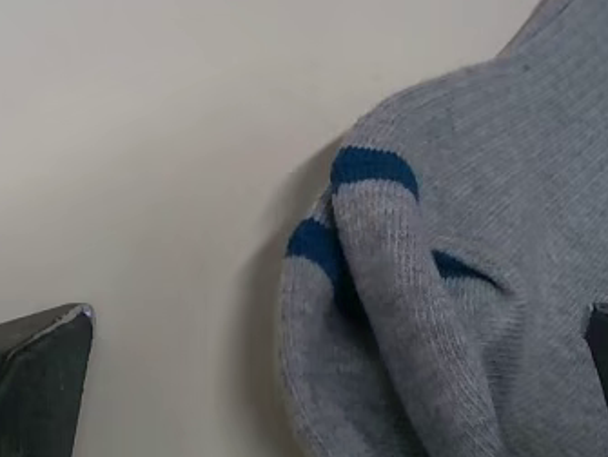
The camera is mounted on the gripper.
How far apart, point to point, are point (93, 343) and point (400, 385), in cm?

4.4 cm

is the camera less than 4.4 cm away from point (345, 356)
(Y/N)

N

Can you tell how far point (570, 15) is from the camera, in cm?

19.3 cm

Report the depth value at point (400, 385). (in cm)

9.7 cm

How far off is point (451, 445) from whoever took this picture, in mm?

94 mm

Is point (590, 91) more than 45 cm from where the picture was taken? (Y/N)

N

